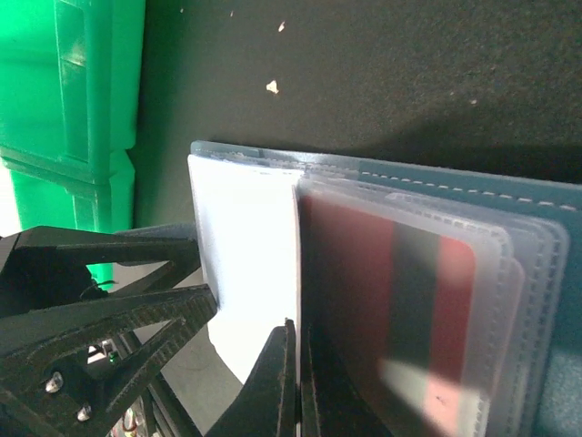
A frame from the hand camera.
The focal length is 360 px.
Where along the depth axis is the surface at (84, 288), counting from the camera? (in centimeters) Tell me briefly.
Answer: Maybe 17.4 cm.
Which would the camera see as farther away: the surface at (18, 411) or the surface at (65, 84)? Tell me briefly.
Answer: The more distant is the surface at (65, 84).
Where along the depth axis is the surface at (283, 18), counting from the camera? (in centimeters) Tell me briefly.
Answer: Close to 10.7 cm.
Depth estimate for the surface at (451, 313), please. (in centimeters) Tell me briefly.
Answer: It's roughly 6.5 cm from the lens.
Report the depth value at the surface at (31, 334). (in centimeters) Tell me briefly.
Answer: It's roughly 11.6 cm from the lens.
